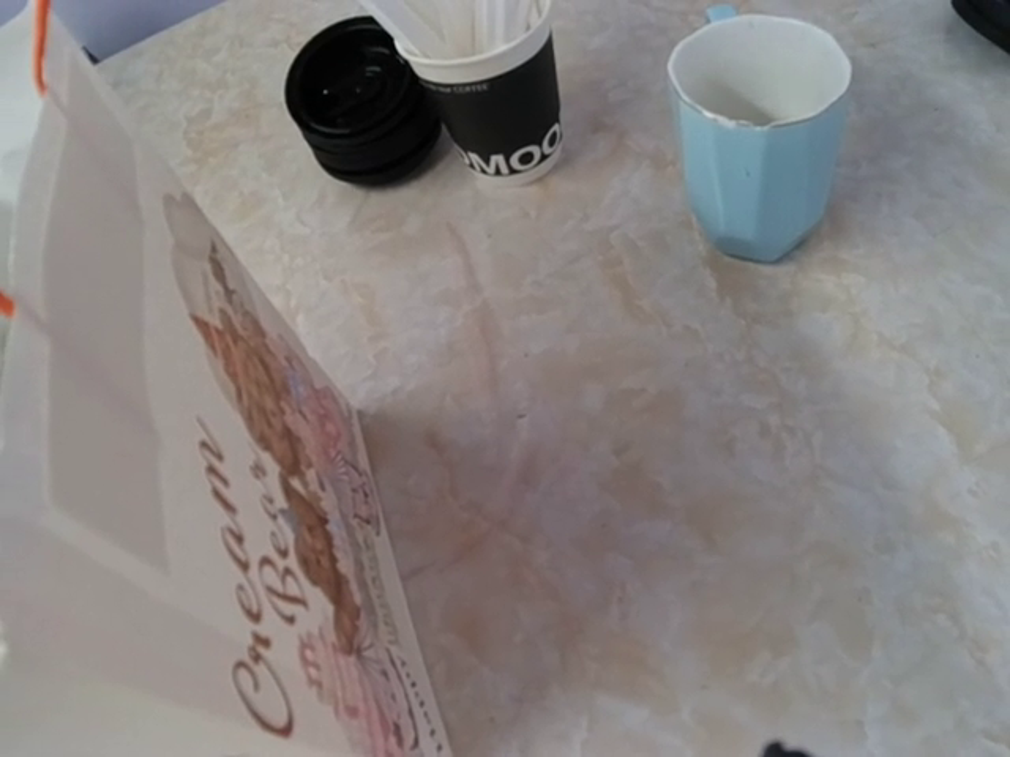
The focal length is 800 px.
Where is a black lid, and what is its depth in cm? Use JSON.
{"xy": [359, 106], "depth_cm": 48.3}
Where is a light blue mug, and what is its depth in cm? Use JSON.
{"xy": [759, 82], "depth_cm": 38.9}
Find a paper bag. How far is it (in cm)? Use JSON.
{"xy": [201, 595], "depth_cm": 16.5}
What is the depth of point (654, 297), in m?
0.43
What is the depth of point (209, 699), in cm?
14.9
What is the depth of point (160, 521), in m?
0.16
